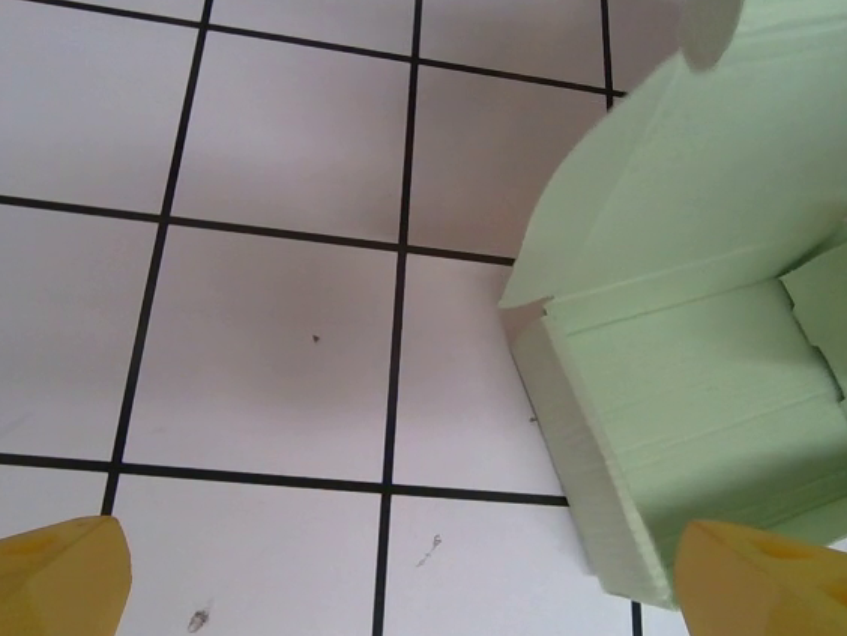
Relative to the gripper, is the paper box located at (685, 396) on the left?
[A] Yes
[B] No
[B]
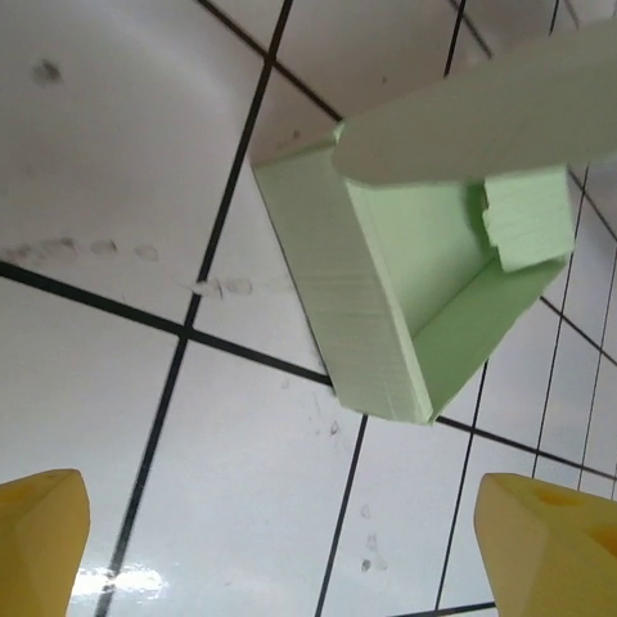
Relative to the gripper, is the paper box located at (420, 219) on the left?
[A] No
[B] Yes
[A]
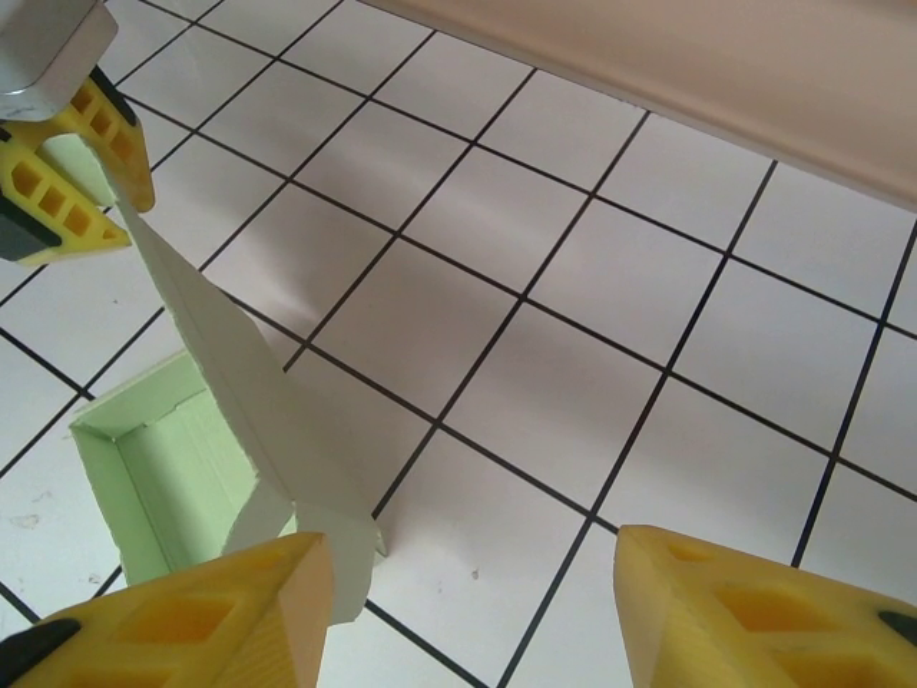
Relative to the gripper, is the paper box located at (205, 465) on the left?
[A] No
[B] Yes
[B]
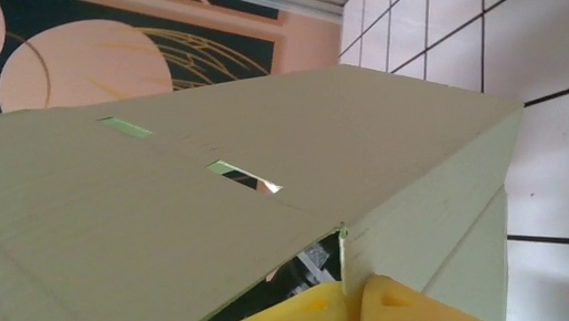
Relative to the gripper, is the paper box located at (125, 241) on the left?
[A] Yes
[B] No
[A]
